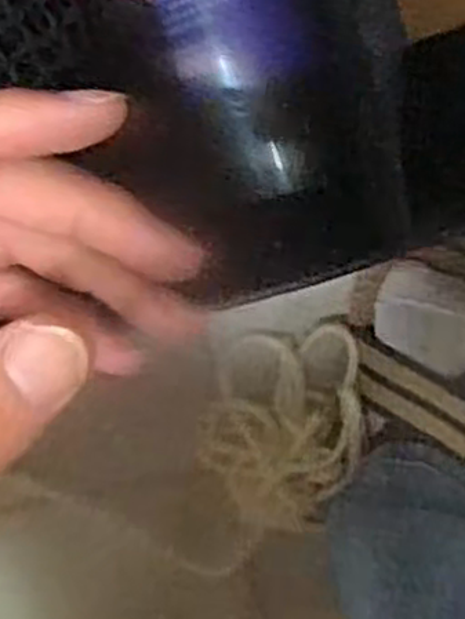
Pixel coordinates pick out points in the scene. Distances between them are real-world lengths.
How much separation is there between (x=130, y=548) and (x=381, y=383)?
0.19 meters

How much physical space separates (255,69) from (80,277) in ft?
0.64

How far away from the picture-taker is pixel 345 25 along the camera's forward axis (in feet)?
1.35

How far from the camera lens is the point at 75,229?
0.730ft

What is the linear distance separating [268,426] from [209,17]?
0.25m

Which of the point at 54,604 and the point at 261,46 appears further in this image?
the point at 54,604

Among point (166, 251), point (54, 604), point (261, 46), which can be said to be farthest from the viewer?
point (54, 604)

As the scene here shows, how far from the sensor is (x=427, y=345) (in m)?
0.53

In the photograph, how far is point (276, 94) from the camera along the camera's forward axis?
1.365ft

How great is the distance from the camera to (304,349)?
0.54m

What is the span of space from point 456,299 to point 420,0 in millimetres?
178

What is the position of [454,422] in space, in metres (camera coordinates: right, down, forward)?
(0.120, 0.060, 0.532)

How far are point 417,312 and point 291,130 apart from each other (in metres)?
0.15

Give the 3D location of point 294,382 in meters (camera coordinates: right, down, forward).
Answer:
(0.034, 0.038, 0.543)

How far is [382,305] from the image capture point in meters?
0.53

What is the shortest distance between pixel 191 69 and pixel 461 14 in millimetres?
125

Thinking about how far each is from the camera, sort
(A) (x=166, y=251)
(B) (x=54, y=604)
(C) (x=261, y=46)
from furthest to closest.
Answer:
1. (B) (x=54, y=604)
2. (C) (x=261, y=46)
3. (A) (x=166, y=251)

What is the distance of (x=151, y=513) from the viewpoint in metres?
0.61

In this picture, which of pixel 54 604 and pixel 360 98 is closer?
pixel 360 98

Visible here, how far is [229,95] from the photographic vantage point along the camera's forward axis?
16.09 inches

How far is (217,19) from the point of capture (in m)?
0.39

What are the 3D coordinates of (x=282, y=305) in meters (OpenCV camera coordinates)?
(0.028, -0.003, 0.538)
